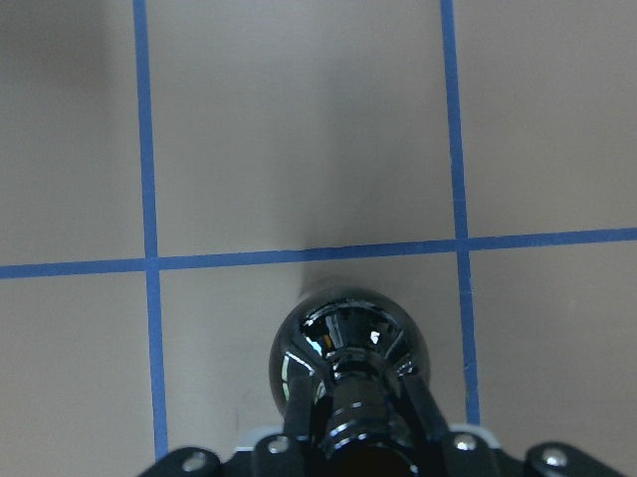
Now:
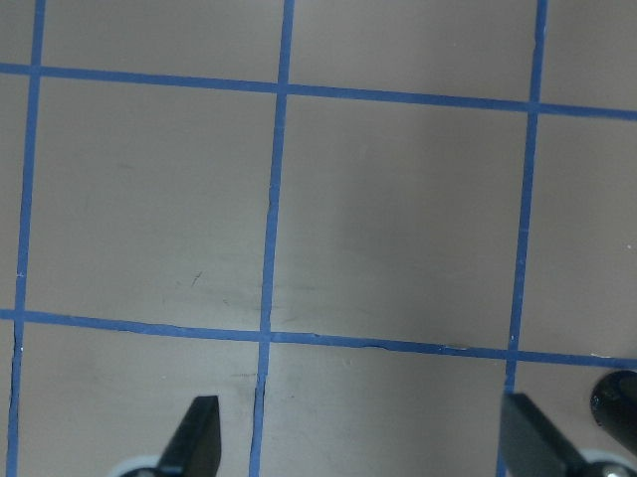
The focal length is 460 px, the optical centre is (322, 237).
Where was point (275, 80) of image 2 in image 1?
[452, 236]
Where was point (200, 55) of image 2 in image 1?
[356, 218]
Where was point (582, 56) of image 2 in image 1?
out of view
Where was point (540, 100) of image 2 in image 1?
out of view
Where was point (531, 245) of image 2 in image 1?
out of view
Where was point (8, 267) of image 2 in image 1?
out of view
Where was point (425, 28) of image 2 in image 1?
[622, 149]
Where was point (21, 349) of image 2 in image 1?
out of view
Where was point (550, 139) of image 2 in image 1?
out of view
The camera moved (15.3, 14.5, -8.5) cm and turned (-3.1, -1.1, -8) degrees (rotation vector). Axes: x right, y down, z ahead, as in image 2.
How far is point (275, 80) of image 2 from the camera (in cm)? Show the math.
Match in image 1: (452, 236)
Lens distortion: small
Without the rotation = (452, 236) rotated by (3.1, 1.1, 8) degrees = (462, 230)
Parallax in x = 462 - 275 = 187 px
Pixels from centre = 462 - 322 = 140 px
Depth = (focal length * move right - pixels from centre * move ahead) / parallax = (460 * 15.3 - 140 * (-8.5)) / 187 = (7038 - (-1190)) / 187 = 8228 / 187 = 44.0 cm
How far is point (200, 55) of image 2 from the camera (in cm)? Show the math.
Match in image 1: (356, 218)
Lens distortion: small
Without the rotation = (356, 218) rotated by (3.1, 1.1, 8) degrees = (369, 199)
Parallax in x = 369 - 200 = 169 px
Pixels from centre = 369 - 322 = 47 px
Depth = (focal length * move right - pixels from centre * move ahead) / parallax = (460 * 15.3 - 47 * (-8.5)) / 169 = (7038 - (-399.5)) / 169 = 7437.5 / 169 = 44.0 cm
